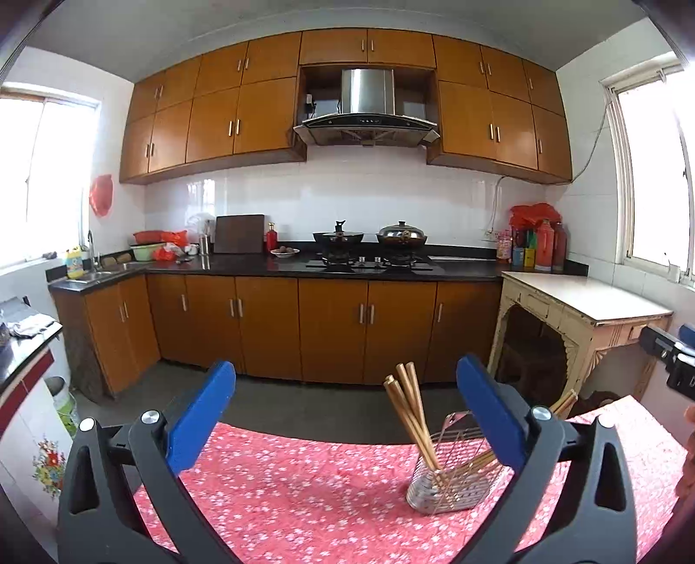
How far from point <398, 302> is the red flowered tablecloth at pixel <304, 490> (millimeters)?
That's roughly 1167 mm.
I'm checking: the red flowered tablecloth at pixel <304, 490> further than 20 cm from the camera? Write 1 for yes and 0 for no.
1
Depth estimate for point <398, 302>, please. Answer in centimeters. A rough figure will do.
It's roughly 143 cm from the lens.
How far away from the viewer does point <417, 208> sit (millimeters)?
It's 1855 mm away.
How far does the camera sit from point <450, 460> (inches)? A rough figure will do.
Approximately 15 in.
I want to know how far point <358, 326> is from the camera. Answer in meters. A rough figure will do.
The depth is 1.47 m.
